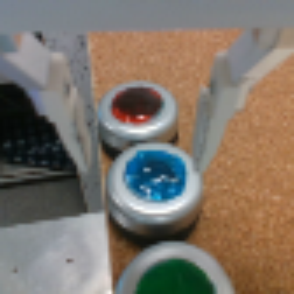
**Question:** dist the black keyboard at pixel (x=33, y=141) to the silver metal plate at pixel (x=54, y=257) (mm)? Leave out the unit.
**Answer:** 1314

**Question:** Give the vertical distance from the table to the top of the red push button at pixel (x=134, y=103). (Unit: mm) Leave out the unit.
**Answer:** 43

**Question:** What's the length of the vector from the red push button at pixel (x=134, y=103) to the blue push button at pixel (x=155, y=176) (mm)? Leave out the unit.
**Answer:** 77

